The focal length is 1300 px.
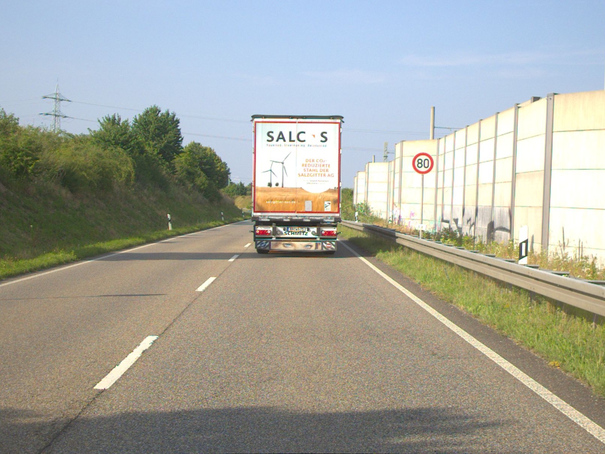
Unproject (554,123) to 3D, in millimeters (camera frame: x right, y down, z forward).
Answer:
(7002, -2843, 35989)

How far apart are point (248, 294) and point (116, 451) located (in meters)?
13.6

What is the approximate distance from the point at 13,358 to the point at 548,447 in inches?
244

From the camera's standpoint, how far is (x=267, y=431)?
873 centimetres

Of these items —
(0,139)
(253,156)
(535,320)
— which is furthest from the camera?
(0,139)

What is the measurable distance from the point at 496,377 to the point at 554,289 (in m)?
4.61

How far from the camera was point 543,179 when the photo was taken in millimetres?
37246

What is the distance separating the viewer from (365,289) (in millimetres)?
23302

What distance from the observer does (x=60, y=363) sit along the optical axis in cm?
1224

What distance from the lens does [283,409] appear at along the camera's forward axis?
32.0ft

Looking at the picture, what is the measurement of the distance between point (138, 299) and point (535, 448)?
12.8 meters

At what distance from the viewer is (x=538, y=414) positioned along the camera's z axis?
376 inches

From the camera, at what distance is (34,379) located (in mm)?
11120

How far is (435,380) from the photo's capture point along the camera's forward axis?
11302 mm

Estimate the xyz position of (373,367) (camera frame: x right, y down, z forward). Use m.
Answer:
(0.66, 1.31, 12.18)

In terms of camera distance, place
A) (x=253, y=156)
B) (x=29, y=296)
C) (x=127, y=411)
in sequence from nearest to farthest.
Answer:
(x=127, y=411) < (x=29, y=296) < (x=253, y=156)

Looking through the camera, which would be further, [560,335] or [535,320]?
[535,320]

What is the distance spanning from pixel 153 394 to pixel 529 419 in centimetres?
302

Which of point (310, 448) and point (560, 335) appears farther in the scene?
point (560, 335)

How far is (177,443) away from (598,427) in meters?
2.91

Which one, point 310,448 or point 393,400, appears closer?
point 310,448

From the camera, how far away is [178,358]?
41.8ft

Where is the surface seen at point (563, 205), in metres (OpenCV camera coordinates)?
(7.00, -0.58, 34.75)
